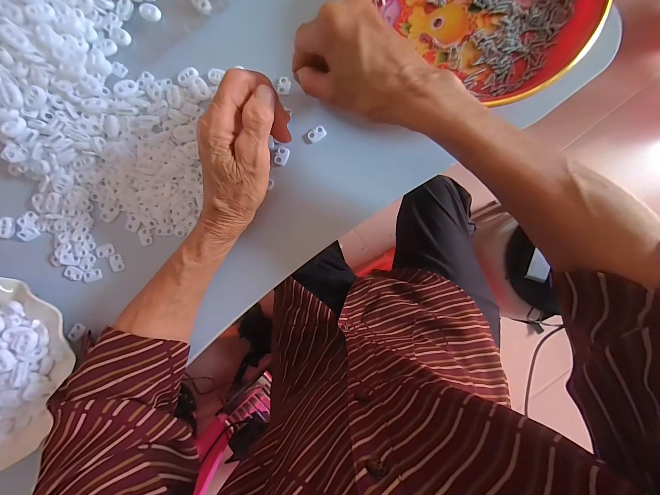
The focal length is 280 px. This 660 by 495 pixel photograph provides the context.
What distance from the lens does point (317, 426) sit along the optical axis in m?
0.254

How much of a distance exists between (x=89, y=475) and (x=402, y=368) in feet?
0.891

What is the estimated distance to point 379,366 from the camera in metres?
0.309

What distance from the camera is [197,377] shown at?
101.3 cm

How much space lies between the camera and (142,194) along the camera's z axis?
284mm

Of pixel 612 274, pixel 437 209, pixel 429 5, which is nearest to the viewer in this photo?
pixel 612 274

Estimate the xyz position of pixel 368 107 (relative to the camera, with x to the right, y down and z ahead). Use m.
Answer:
(0.027, -0.101, 0.199)

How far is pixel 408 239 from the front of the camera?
509 mm

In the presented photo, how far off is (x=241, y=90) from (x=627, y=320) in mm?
315

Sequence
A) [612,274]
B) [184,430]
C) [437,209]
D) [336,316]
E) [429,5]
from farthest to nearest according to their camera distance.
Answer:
1. [437,209]
2. [336,316]
3. [429,5]
4. [184,430]
5. [612,274]

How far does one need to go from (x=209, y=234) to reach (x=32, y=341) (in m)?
0.212

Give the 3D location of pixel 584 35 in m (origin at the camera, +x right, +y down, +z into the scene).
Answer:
(0.226, -0.189, 0.247)

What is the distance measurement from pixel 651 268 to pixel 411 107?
18.0 centimetres

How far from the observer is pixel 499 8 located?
0.876ft

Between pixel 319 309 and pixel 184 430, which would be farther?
pixel 319 309

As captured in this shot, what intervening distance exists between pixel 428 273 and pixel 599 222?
279 millimetres

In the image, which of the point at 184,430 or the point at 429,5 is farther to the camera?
the point at 429,5

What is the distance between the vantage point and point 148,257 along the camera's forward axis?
28.9cm

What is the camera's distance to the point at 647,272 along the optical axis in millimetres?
172

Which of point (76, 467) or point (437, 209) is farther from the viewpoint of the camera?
point (437, 209)

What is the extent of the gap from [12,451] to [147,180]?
29.6 cm

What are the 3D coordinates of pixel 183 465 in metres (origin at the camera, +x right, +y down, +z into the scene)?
(-0.129, 0.192, 0.244)

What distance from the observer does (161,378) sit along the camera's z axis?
0.816 ft
